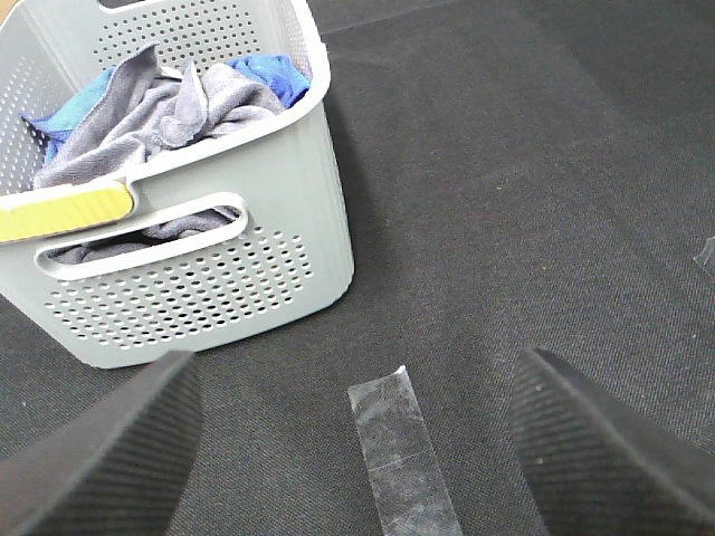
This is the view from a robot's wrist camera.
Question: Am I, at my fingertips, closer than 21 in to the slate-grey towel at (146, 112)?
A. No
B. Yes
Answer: B

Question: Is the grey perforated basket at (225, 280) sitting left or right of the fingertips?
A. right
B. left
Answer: B

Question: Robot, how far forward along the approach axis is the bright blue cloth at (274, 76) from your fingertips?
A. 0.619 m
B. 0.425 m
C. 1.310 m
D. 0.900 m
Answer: B

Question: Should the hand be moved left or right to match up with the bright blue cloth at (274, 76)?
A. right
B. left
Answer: B

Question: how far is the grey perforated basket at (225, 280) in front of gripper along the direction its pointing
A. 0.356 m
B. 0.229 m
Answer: B

